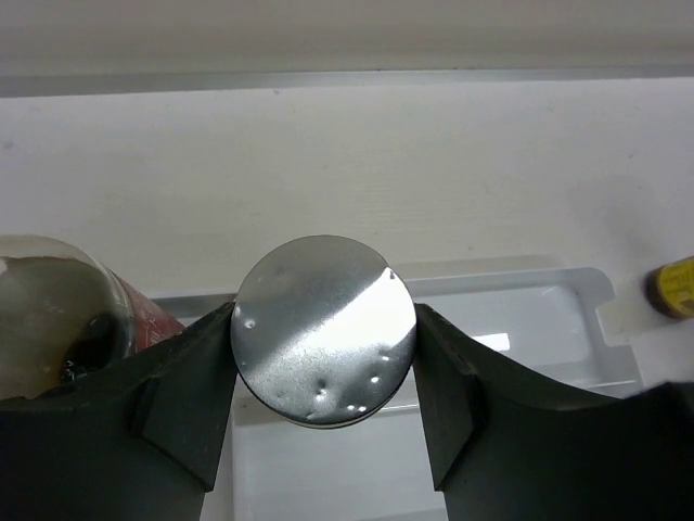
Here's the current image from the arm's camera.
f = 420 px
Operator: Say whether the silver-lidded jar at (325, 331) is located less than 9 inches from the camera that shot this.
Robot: yes
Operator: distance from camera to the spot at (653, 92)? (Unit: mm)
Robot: 408 millimeters
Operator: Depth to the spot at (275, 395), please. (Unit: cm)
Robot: 11.6 centimeters
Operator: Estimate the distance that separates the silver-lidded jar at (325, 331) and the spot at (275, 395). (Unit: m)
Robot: 0.023 meters
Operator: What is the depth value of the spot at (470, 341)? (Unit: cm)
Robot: 10.3 centimeters
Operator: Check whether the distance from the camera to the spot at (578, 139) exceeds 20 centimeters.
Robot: yes
